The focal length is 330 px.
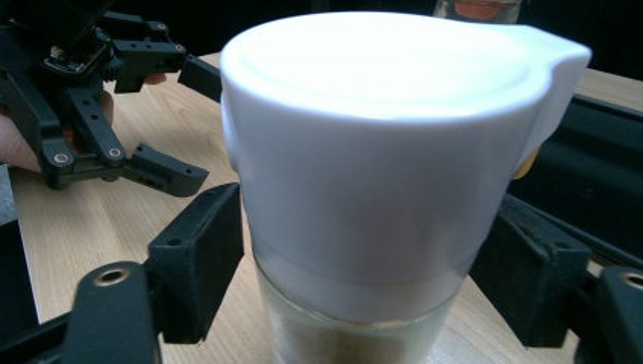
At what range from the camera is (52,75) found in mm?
168

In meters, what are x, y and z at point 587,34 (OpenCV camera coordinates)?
(1.293, -0.716, 1.587)

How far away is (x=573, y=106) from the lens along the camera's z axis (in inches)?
12.13

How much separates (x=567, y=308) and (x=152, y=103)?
363 millimetres

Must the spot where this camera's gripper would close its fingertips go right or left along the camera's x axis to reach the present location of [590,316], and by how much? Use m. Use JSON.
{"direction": "right", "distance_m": 0.040}

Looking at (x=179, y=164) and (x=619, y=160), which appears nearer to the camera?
(x=179, y=164)

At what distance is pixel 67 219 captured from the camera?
20.3 cm

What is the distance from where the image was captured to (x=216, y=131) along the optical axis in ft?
0.96

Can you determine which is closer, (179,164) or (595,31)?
(179,164)

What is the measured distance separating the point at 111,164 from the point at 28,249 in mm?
81

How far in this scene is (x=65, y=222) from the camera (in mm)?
201

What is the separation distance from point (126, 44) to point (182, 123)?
3.90 inches

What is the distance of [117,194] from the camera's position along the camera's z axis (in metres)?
0.22

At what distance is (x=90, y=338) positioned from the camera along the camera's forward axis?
48mm

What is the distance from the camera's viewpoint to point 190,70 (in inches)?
9.44

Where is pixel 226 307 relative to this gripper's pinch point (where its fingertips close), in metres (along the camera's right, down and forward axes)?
(-0.055, 0.055, 0.048)

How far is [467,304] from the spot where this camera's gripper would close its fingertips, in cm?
9.9

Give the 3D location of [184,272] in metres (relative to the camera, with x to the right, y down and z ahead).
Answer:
(-0.027, 0.018, 0.065)

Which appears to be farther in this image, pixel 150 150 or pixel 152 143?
pixel 152 143

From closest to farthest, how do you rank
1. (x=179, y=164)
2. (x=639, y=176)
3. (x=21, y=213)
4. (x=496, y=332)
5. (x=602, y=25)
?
1. (x=496, y=332)
2. (x=179, y=164)
3. (x=21, y=213)
4. (x=639, y=176)
5. (x=602, y=25)

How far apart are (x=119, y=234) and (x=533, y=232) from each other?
209 millimetres

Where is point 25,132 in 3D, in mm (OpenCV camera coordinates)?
(-147, -24, 163)

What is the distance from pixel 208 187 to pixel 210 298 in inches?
6.70

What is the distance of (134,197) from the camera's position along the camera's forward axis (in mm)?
221

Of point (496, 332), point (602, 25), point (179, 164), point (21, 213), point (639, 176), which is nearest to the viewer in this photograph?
point (496, 332)

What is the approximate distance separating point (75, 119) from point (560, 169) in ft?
1.01

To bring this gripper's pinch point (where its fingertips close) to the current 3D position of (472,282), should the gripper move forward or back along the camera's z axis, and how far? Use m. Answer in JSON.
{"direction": "forward", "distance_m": 0.061}
